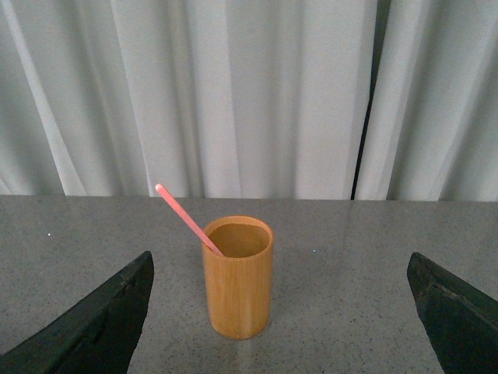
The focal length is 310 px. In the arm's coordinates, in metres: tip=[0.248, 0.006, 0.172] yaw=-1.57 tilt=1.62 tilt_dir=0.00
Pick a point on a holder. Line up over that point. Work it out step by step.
Holder: pixel (237, 279)
Where the gripper would land: below the picture
Gap right in the picture ≈ -0.025 m
Gap up in the picture ≈ 0.165 m
Picture right, in the arm's axes = (cos(yaw), sin(yaw)) = (cos(-1.57), sin(-1.57)) = (0.001, -1.000)
Picture up, in the arm's axes = (-sin(yaw), cos(yaw)) = (1.000, 0.001)
Move = gap right × picture right + gap up × picture up = -0.025 × (0.001, -1.000) + 0.165 × (1.000, 0.001) = (0.165, 0.025) m
Target = tip + move = (0.248, 0.006) + (0.165, 0.025) = (0.413, 0.031) m
Distance to move = √(0.165² + 0.025²) = 0.167 m
Already lined up (within 0.02 m)? 0.167 ≥ 0.02, so no
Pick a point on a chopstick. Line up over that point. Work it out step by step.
Chopstick: pixel (187, 217)
Where the gripper would land: below the picture
Gap right in the picture ≈ -0.071 m
Gap up in the picture ≈ 0.177 m
Picture right, in the arm's axes = (cos(yaw), sin(yaw)) = (cos(-1.57), sin(-1.57)) = (0.001, -1.000)
Picture up, in the arm's axes = (-sin(yaw), cos(yaw)) = (1.000, 0.001)
Move = gap right × picture right + gap up × picture up = -0.071 × (0.001, -1.000) + 0.177 × (1.000, 0.001) = (0.177, 0.071) m
Target = tip + move = (0.248, 0.006) + (0.177, 0.071) = (0.425, 0.077) m
Distance to move = √(0.177² + 0.071²) = 0.191 m
Already lined up (within 0.02 m)? 0.191 ≥ 0.02, so no
